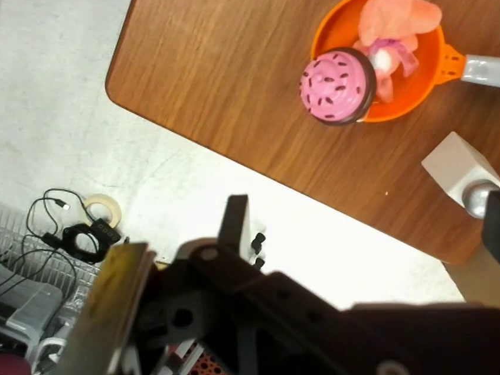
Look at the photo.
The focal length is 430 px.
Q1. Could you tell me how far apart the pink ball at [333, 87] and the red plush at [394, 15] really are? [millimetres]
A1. 58 millimetres or so.

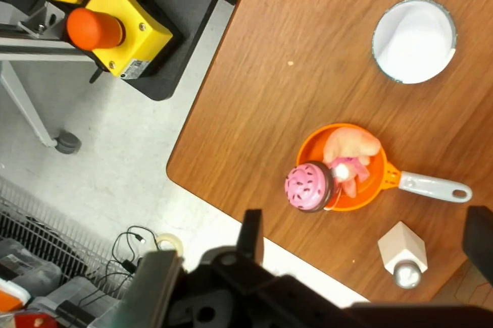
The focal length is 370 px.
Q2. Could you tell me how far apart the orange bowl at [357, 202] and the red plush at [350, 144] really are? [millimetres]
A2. 67 millimetres or so.

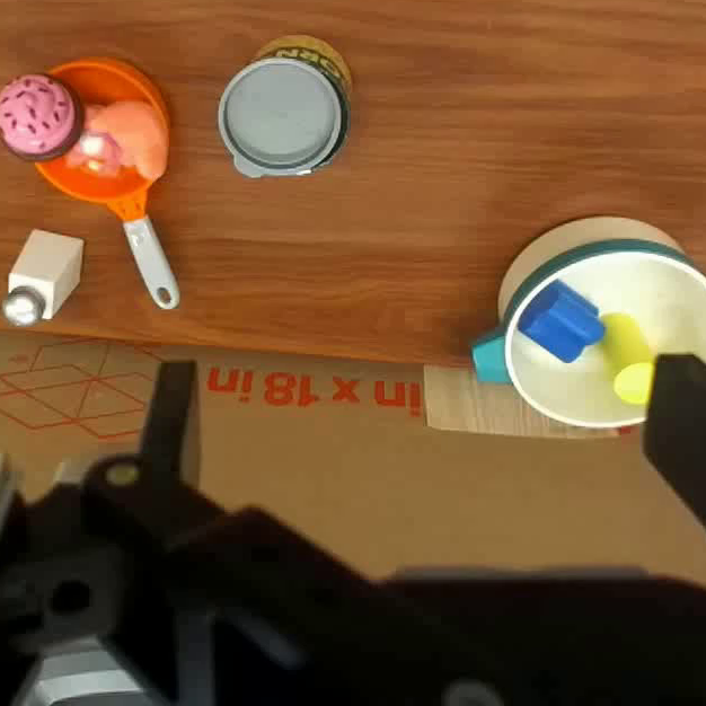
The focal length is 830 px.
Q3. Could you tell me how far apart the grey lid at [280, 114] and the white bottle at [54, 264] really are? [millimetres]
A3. 185 millimetres or so.

